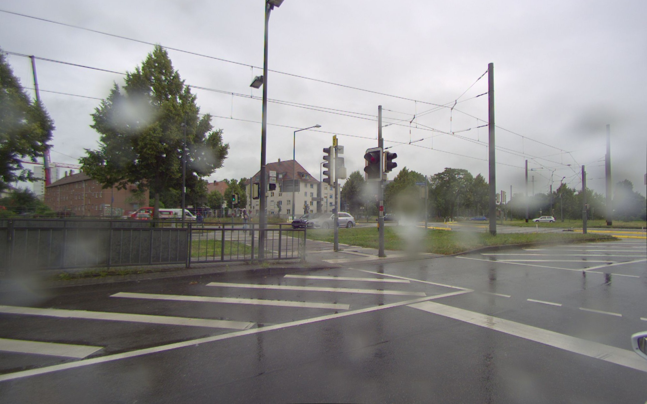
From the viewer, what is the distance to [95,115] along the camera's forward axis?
26.1m

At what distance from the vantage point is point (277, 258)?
27.4 ft

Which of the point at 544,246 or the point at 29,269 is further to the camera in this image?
the point at 544,246

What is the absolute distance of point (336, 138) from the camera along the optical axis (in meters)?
12.2

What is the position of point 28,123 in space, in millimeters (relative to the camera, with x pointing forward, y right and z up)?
(22567, -20203, 5284)

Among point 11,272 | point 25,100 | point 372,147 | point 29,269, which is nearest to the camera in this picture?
point 11,272

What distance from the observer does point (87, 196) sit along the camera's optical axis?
259 ft

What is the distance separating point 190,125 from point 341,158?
19.8 metres

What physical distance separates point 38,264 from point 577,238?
60.7 ft

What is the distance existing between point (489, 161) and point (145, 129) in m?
22.9

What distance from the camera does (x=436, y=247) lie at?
1105 centimetres

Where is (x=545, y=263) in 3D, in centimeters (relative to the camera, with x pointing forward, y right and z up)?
(864, 571, -147)

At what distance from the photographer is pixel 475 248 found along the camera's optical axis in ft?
36.3

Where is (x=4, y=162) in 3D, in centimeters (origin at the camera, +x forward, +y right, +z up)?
(2324, -2253, 286)

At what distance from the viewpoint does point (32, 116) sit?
23.7 metres

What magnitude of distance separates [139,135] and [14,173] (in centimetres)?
1086

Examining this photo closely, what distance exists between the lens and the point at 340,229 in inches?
886

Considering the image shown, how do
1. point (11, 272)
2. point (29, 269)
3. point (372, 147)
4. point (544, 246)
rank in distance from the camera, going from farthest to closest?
point (544, 246) > point (372, 147) > point (29, 269) > point (11, 272)

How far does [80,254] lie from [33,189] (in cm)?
9796

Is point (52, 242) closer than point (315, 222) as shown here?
Yes

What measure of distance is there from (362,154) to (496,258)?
476 centimetres

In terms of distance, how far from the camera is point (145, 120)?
25.3 meters
